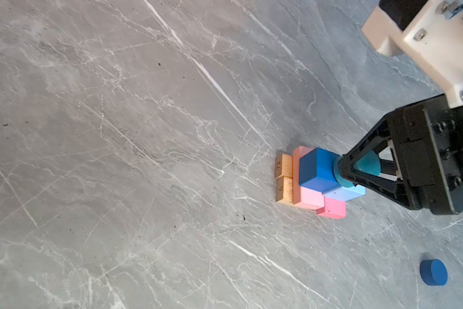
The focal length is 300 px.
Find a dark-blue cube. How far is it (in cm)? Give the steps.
Position in the image: (317, 163)
Edge pixels: (319, 148), (319, 191)
Size in pixels = 191 − 148 = 43 px
Real size ≈ 4.1 cm
Distance from the camera = focal length × real size ÷ size in pixels = 300 × 4.1 ÷ 43 = 28.6 cm
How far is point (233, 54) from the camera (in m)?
0.365
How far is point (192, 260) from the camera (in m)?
0.273
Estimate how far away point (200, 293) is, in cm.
26.7
